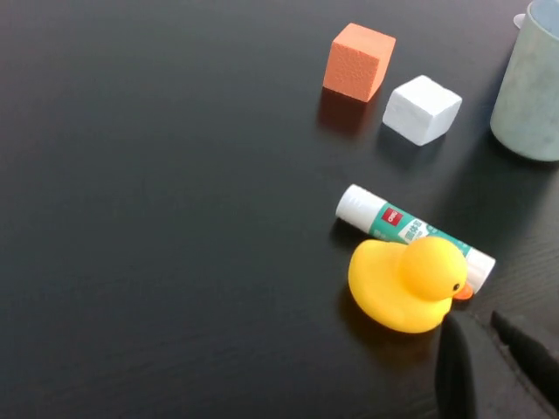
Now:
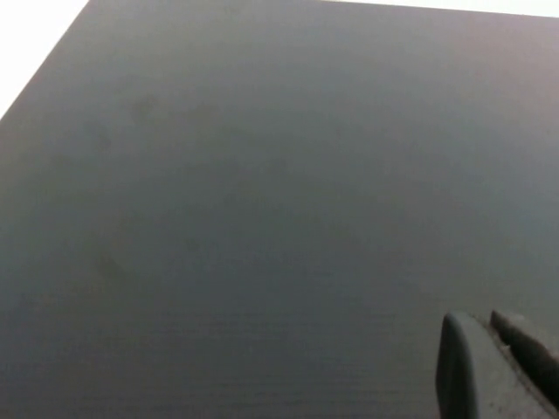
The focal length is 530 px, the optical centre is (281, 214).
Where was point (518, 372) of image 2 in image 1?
on the gripper
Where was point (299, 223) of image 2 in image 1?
[3, 341]
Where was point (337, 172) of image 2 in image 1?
[52, 250]
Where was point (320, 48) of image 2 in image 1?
[32, 66]
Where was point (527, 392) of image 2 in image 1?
on the gripper
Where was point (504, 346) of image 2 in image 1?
on the gripper
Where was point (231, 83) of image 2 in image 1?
out of view
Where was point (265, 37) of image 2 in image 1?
out of view
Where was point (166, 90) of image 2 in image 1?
out of view
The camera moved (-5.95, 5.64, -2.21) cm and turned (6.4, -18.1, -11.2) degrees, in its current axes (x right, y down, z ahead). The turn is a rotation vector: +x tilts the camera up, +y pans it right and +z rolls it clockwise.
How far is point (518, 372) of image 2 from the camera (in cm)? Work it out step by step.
In image 1: it moves with the camera, so can't triangulate
Estimated depth ≈ 8.8 cm
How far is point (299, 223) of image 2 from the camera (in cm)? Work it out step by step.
In image 1: (3, 341)
Lens distortion: small
Without the rotation = (3, 341) rotated by (-6.4, 18.1, 11.2) degrees = (164, 351)
Parallax in x = 164 - 299 = -135 px
Pixels from centre = 164 - 281 = -117 px
Depth = (focal length · move right - pixels from centre · move ahead) / parallax = (530 · (-5.95) - (-117) · (-2.21)) / (-135) = (-3153.5 - 258.57) / (-135) = -3412.07 / (-135) = 25.3 cm
